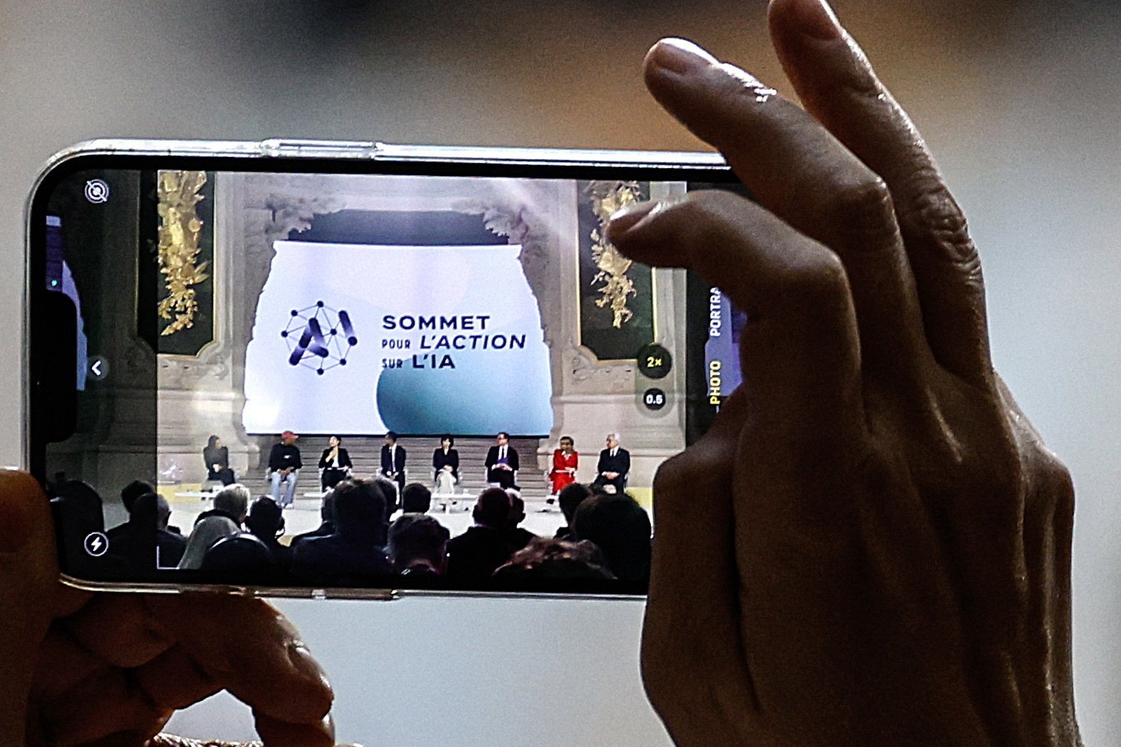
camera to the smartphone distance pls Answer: About 29.3 centimetres.
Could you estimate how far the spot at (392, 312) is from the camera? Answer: 29.4 centimetres, roughly.
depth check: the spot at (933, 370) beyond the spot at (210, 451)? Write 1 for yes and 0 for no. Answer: 0
